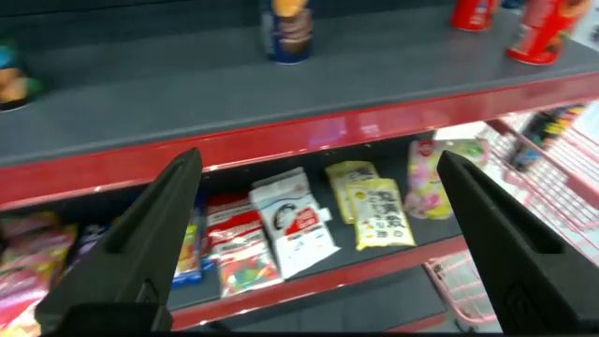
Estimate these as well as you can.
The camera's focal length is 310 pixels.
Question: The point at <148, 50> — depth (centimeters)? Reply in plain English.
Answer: Along the camera's viewing axis, the point at <148, 50> is 48.4 cm out.

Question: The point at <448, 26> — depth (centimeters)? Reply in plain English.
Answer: Along the camera's viewing axis, the point at <448, 26> is 52.5 cm out.

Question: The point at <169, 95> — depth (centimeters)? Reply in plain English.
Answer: Along the camera's viewing axis, the point at <169, 95> is 38.0 cm out.

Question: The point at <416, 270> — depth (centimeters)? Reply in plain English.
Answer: Along the camera's viewing axis, the point at <416, 270> is 106.0 cm out.

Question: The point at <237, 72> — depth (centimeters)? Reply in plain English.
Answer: Along the camera's viewing axis, the point at <237, 72> is 42.0 cm out.

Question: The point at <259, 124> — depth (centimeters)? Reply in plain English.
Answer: Along the camera's viewing axis, the point at <259, 124> is 33.5 cm out.

